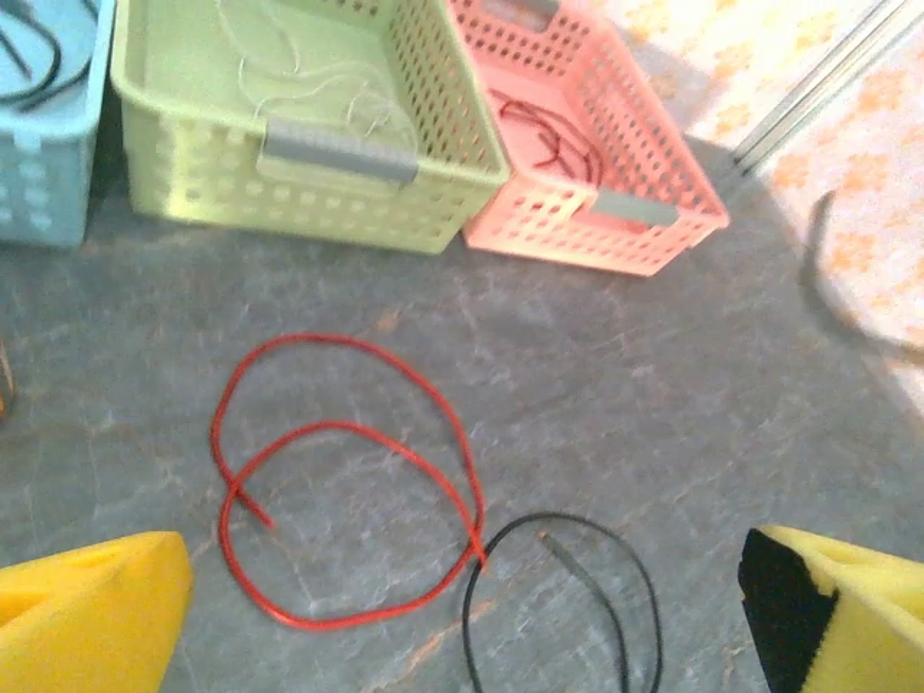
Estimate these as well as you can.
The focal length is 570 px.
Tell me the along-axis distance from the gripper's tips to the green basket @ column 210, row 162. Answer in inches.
8.8
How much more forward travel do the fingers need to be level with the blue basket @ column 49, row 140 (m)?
0.162
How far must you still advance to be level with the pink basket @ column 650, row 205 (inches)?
13.1
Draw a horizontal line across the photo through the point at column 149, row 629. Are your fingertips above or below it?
Above
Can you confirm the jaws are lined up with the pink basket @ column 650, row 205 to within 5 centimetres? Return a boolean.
False
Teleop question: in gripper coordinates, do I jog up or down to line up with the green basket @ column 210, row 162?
up
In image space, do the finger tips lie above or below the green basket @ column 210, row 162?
Below
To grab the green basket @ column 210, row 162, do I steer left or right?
left
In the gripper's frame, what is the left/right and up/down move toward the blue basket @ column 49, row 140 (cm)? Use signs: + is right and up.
[-16.3, 4.9]
